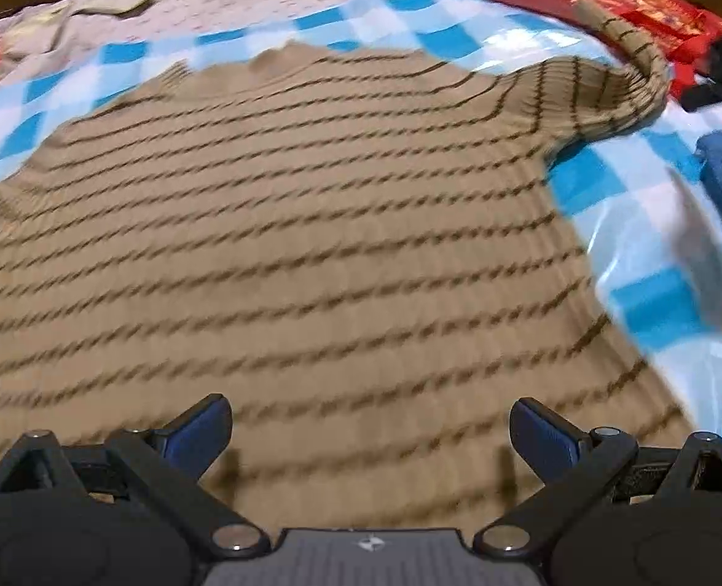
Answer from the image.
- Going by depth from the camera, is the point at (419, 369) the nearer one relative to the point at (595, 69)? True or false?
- True
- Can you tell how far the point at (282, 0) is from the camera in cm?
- 57.1 cm from the camera.
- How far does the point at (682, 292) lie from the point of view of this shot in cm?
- Its depth is about 22.5 cm.
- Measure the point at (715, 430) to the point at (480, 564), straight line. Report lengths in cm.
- The distance is about 19.2 cm.
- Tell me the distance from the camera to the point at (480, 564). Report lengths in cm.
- 5.4 cm.
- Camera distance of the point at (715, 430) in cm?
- Somewhere near 16.5 cm.
